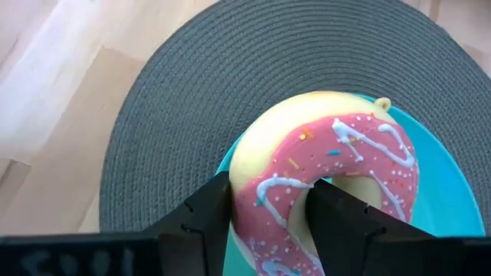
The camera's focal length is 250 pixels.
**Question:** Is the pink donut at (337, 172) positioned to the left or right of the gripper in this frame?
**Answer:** It's right for the pink donut at (337, 172).

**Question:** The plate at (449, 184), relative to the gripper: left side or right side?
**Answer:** That's right.

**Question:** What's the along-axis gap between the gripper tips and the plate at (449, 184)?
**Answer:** 2.8 inches ahead.

